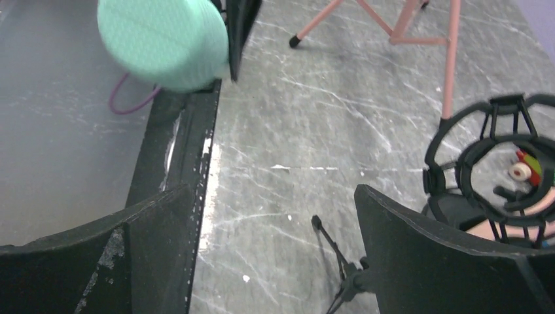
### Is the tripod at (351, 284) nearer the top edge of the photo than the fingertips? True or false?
False.

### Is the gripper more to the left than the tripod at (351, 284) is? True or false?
True.

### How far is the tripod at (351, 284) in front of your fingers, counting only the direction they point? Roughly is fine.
0.01 metres in the pointing direction.

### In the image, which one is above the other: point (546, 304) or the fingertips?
The fingertips appear above point (546, 304) in the image.

